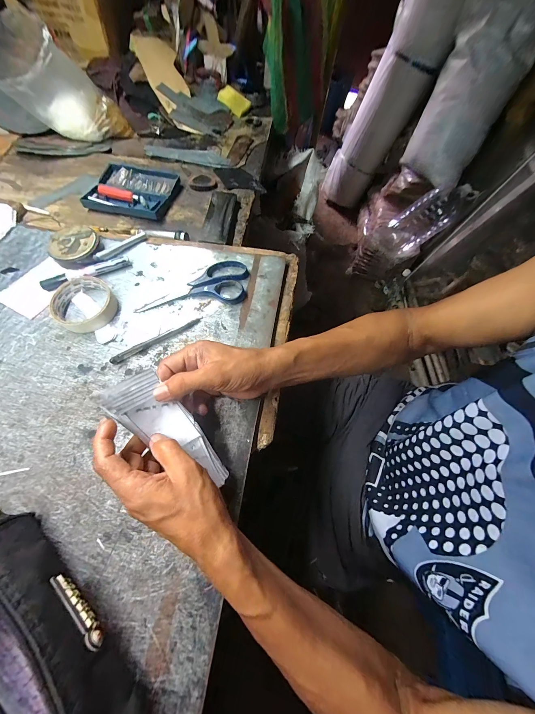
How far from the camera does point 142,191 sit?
1.798 ft

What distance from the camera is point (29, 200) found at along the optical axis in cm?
53.3

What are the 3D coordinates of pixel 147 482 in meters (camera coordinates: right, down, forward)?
(-0.099, 0.104, 0.218)

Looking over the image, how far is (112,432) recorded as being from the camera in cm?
23.7

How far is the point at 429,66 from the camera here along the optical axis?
127.2 cm

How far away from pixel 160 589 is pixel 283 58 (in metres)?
1.111

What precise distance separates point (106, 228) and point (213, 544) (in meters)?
0.557

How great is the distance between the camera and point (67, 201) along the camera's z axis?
53.7 cm

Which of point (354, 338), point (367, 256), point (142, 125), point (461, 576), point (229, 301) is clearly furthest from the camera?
point (367, 256)

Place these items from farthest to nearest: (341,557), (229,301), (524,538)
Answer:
(341,557)
(229,301)
(524,538)

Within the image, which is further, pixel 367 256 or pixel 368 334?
pixel 367 256

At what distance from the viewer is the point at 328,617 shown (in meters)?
0.249

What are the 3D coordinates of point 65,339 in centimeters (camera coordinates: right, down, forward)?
(-29.1, -2.5, 37.8)

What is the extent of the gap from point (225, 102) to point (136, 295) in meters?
0.691

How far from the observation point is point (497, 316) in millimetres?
255

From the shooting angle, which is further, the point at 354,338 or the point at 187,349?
the point at 354,338

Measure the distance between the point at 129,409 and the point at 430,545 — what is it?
33.5cm

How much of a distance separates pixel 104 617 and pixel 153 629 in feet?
0.162

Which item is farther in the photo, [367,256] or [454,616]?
[367,256]

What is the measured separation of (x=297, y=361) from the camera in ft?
1.006

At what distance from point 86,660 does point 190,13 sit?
4.176ft

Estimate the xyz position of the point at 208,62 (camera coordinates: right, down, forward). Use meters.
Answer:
(-0.167, -0.835, 0.747)

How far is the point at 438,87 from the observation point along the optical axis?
1.156 metres
